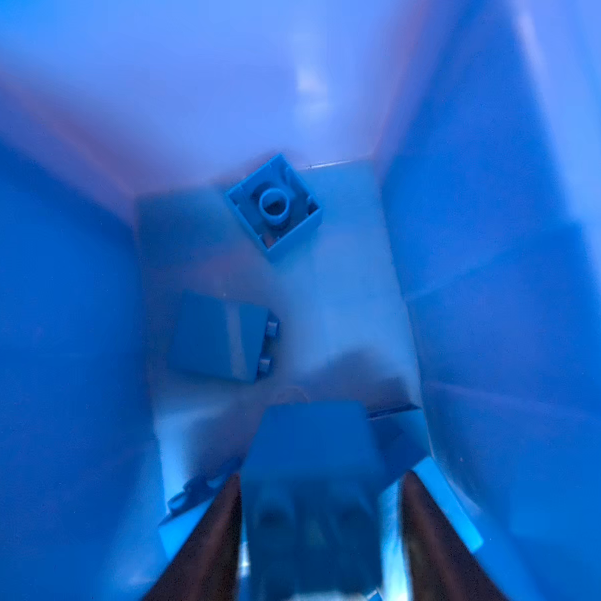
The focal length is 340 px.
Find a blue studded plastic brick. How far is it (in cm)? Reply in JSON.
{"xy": [274, 205], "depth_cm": 15.3}
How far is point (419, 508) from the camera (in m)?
0.077
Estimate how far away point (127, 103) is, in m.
0.111
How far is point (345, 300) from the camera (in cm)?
16.7
